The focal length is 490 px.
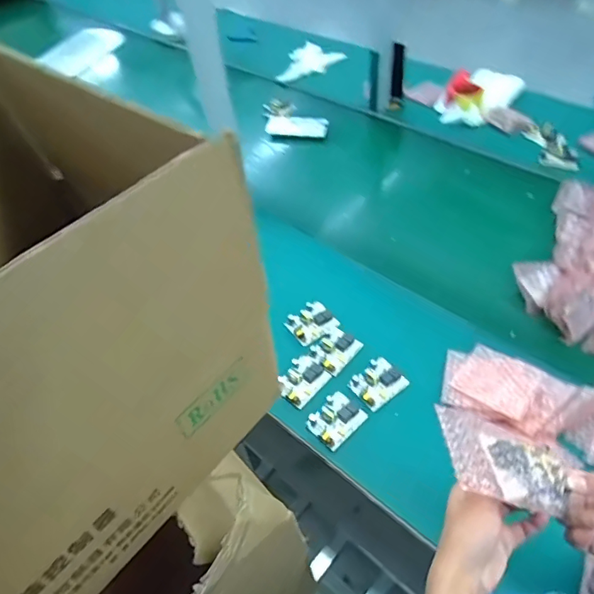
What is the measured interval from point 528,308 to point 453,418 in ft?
1.62

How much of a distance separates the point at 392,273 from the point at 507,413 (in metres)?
0.38

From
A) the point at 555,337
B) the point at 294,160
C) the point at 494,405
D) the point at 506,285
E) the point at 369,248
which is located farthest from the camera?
the point at 294,160

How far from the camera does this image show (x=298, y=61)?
167.4 centimetres

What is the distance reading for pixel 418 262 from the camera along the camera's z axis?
1.01 metres

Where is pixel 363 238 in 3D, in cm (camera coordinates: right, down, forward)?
(14.9, -13.1, 109.6)

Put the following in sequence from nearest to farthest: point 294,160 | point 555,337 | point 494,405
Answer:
point 494,405
point 555,337
point 294,160

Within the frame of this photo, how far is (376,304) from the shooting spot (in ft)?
3.16

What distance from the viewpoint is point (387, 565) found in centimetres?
97.2

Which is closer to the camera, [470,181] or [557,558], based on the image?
[557,558]

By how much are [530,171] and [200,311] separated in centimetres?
99.4

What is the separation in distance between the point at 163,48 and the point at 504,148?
1455 mm

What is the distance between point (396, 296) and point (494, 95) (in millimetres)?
860

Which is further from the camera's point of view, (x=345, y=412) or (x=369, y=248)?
(x=369, y=248)

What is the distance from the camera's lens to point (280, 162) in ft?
4.16

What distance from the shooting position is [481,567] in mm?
424

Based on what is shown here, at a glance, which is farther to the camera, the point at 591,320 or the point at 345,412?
the point at 591,320

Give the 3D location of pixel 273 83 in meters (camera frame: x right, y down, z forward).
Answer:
(-0.076, -0.691, 1.575)

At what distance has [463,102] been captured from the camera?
1329 millimetres

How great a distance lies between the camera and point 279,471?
43.91 inches

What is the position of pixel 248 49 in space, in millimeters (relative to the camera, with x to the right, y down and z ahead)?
(-179, -910, 1790)

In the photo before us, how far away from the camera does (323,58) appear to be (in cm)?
169.7

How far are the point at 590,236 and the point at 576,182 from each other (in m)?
0.20
